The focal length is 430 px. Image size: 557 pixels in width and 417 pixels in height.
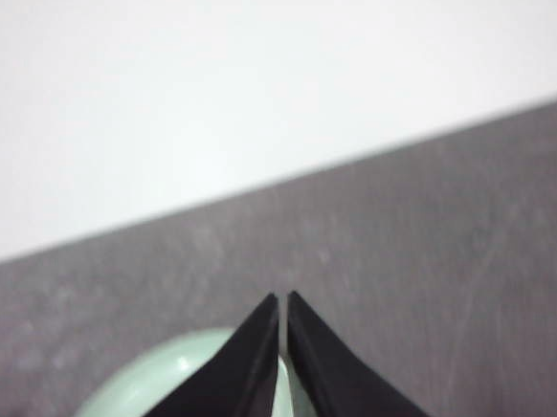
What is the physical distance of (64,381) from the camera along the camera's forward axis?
450 millimetres

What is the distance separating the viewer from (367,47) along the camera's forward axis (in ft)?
2.108

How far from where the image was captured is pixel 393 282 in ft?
1.370

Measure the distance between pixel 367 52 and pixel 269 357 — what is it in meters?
0.626

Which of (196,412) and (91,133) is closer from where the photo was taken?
(196,412)

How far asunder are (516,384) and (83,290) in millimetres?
547

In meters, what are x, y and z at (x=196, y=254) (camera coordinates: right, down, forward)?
(-0.115, 0.065, 0.606)

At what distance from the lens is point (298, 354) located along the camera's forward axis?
0.322ft

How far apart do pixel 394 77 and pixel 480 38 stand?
0.131m

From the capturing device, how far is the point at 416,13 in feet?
2.029

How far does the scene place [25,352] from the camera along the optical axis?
1.711 feet

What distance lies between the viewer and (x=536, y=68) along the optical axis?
64.8 cm

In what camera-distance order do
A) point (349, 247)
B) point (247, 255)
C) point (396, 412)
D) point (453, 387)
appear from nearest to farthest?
point (396, 412)
point (453, 387)
point (349, 247)
point (247, 255)

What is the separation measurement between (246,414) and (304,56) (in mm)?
637

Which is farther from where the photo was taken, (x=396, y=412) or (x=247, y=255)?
(x=247, y=255)

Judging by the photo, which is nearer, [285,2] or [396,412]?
[396,412]

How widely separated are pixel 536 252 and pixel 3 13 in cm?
76.1

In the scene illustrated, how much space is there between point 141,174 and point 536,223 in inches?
23.47

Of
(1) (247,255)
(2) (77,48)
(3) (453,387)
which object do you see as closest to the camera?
(3) (453,387)

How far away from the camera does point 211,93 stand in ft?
2.243

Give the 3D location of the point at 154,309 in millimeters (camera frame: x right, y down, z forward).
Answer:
(-147, 120, 517)

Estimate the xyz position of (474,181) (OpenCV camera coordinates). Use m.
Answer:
(0.244, -0.034, 0.540)

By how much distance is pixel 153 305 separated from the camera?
524 mm
